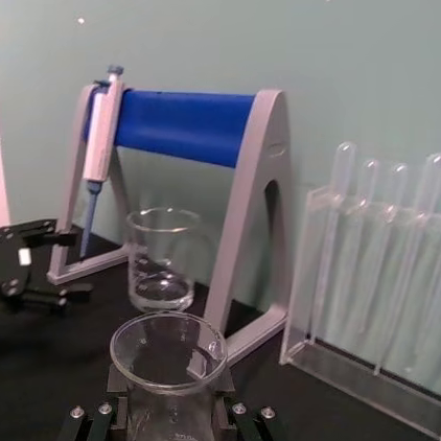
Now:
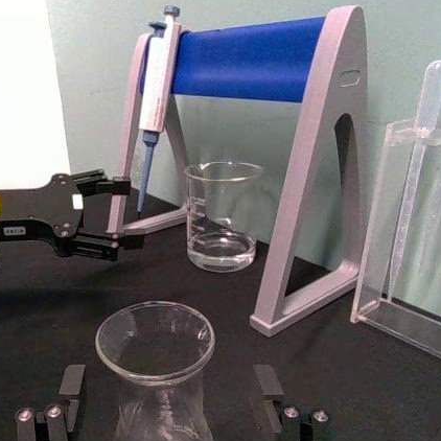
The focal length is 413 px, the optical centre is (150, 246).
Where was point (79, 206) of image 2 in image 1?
[27, 261]
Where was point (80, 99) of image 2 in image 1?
[20, 133]
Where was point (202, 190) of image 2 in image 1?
[143, 235]
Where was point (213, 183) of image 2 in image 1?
[155, 232]
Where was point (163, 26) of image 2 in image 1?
[107, 84]
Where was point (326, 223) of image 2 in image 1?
[257, 268]
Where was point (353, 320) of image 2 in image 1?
[282, 362]
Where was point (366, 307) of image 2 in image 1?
[293, 349]
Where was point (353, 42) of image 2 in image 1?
[279, 120]
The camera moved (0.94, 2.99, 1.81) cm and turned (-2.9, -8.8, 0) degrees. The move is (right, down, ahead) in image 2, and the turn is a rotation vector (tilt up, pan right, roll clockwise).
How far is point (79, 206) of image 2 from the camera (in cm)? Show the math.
In image 1: (27, 261)
Lens distortion: small
With the camera's turn undone = (27, 261) rotated by (2.9, 8.8, 0) degrees = (94, 240)
Parallax in y = 240 - 206 = 34 px
Pixels from centre = 240 - 246 = -6 px
Depth = (focal length · move down - pixels from centre · move ahead) / parallax = (413 · 2.99 - (-6) · 1.81) / 34 = (1234.87 - (-10.86)) / 34 = 1245.73 / 34 = 36.6 cm
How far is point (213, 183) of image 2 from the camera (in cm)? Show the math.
In image 1: (155, 232)
Lens distortion: small
With the camera's turn undone = (155, 232) rotated by (2.9, 8.8, 0) degrees = (219, 211)
Parallax in y = 211 - 183 = 28 px
Pixels from centre = 211 - 246 = -35 px
Depth = (focal length · move down - pixels from centre · move ahead) / parallax = (413 · 2.99 - (-35) · 1.81) / 28 = (1234.87 - (-63.35)) / 28 = 1298.22 / 28 = 46.4 cm
